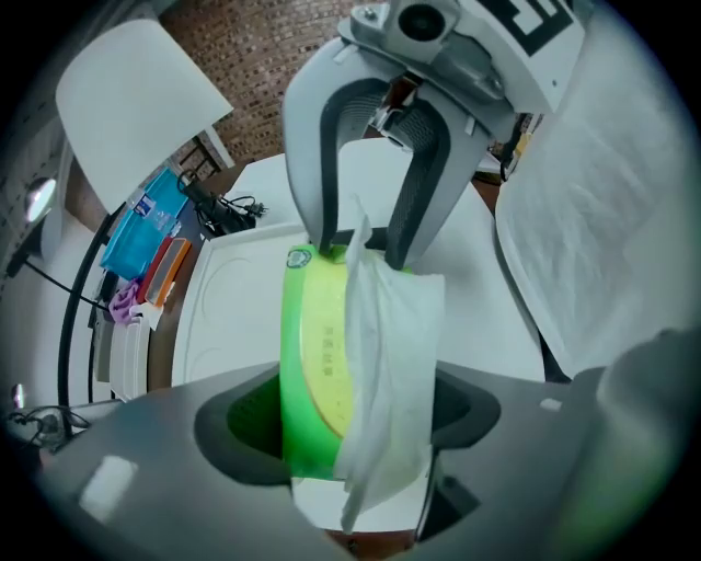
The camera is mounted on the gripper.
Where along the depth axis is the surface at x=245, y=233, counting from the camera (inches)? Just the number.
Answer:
7.0
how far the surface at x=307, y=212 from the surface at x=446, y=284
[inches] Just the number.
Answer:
8.0
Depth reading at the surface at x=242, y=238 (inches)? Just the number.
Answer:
7.1
